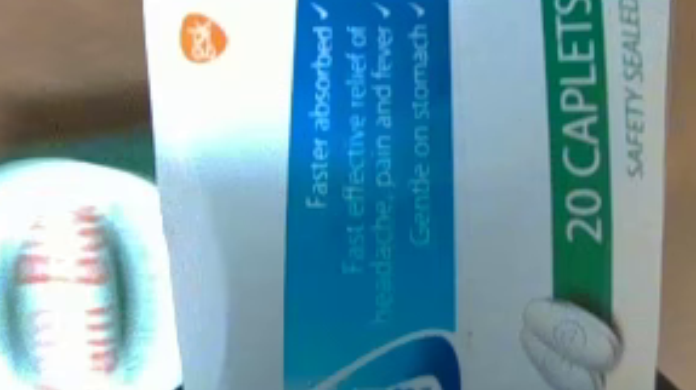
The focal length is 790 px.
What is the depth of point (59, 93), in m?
0.197
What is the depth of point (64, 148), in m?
0.172
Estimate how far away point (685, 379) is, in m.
0.190
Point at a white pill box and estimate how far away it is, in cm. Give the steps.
Position in the image: (411, 124)
Endpoints: (173, 265), (660, 265)
Apparent size = 660 - 173 = 487 px
Actual size ≈ 4.3 cm
Depth = focal length · actual size / apparent size = 790 · 4.3 / 487 = 7.0 cm
